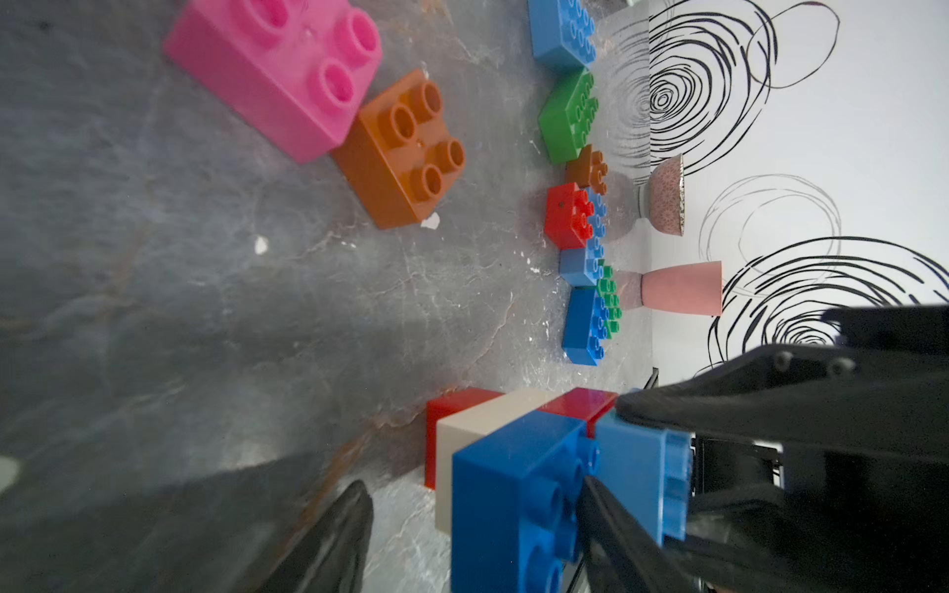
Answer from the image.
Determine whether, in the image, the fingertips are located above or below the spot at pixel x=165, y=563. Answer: In the image, the fingertips are above the spot at pixel x=165, y=563.
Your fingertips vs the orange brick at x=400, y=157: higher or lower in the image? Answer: The fingertips are lower in the image.
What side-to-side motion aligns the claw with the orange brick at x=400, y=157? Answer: Estimate: 0.020 metres left.
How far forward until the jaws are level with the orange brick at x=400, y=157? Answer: 0.038 metres.
